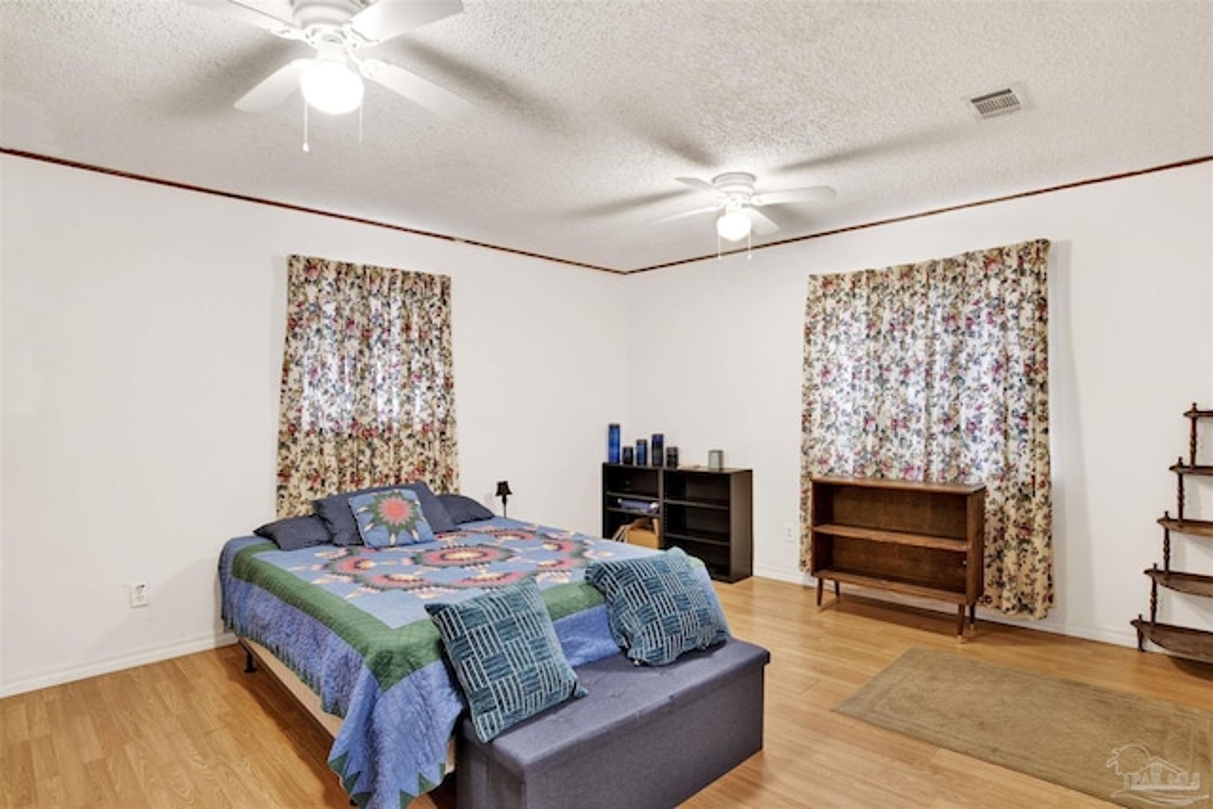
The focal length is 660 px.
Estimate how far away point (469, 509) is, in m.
4.54
